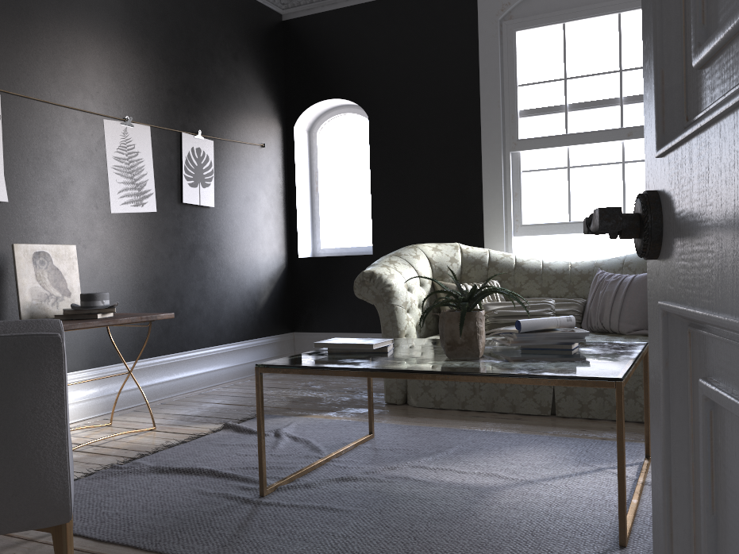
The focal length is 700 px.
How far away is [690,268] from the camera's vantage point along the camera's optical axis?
0.66 metres

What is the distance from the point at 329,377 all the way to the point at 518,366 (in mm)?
3722

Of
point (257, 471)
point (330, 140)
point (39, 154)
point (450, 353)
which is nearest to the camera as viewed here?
point (450, 353)

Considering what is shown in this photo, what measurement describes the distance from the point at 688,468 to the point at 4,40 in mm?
4615

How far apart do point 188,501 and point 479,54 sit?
15.1ft

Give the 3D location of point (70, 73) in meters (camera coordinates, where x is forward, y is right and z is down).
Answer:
(4.68, -2.00, -1.36)

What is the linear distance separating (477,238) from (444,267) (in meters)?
0.96

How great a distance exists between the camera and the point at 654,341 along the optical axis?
2.71 ft

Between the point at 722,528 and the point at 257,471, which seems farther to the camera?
the point at 257,471

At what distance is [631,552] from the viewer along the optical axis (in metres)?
2.28

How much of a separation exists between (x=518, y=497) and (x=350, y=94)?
15.8 feet

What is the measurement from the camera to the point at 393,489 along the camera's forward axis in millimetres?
2985

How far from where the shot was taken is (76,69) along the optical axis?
4.73 m

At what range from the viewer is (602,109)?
572 cm

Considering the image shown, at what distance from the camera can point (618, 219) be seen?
2.14ft

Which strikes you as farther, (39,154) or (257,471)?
(39,154)

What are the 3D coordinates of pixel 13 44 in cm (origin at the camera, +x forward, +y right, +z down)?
(430, -218, -142)

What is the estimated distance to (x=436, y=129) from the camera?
21.1 feet

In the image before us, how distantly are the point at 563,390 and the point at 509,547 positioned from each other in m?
2.14

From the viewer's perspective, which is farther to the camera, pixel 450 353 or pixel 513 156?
pixel 513 156

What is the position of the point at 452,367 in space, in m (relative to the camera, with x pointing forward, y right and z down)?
(2.65, 0.31, 0.34)

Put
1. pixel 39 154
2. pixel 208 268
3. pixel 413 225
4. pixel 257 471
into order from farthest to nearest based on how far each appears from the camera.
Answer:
pixel 413 225, pixel 208 268, pixel 39 154, pixel 257 471

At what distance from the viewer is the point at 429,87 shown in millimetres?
6440
